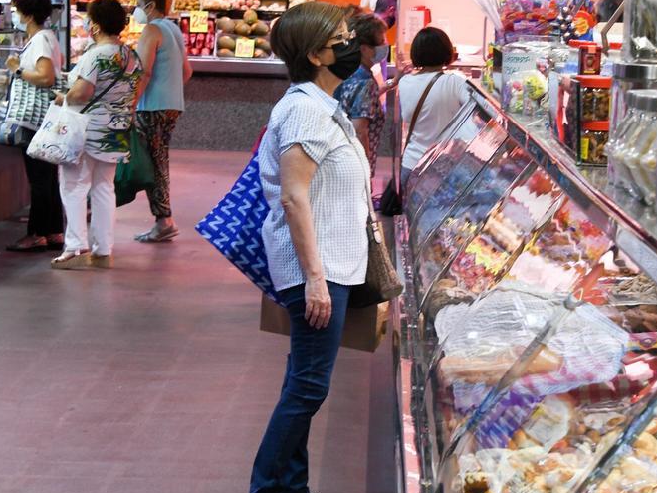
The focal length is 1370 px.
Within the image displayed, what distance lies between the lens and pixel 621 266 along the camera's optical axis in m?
3.37

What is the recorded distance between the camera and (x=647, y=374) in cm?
273

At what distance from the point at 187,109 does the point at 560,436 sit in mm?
12565

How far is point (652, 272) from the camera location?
1.97 meters

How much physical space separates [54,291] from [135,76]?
1.51m

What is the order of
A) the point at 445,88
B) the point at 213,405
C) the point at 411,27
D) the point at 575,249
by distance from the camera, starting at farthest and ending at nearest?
1. the point at 411,27
2. the point at 445,88
3. the point at 213,405
4. the point at 575,249

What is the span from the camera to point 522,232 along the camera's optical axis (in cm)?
403

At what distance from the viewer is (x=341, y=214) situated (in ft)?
13.0

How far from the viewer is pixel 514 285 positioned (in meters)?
3.69

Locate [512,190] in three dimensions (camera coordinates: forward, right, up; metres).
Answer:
(4.40, 0.59, 0.18)

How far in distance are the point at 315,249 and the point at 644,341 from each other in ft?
4.15

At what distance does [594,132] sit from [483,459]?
94 cm

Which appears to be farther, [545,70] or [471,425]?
[545,70]

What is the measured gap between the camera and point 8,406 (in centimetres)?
557

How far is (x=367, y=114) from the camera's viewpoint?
872 cm

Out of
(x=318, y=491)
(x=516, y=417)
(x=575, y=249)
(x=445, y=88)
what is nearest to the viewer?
(x=516, y=417)

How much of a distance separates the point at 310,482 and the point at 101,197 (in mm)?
4241

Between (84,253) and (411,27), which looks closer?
(84,253)

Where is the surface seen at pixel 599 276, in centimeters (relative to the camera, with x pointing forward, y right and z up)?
(324, 65, -7)

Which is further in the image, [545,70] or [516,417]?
[545,70]

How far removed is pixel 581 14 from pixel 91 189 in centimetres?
328

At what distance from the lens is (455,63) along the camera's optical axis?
10814 millimetres

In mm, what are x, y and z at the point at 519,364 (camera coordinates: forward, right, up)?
(3096, 433, -267)
